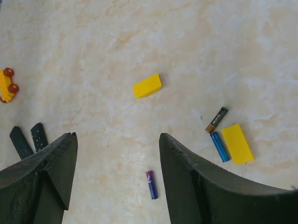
the yellow block located at (237, 143) horizontal side vs hand = right
forward gap from fingertips along the tool axis to the yellow block located at (237, 143) = 75mm
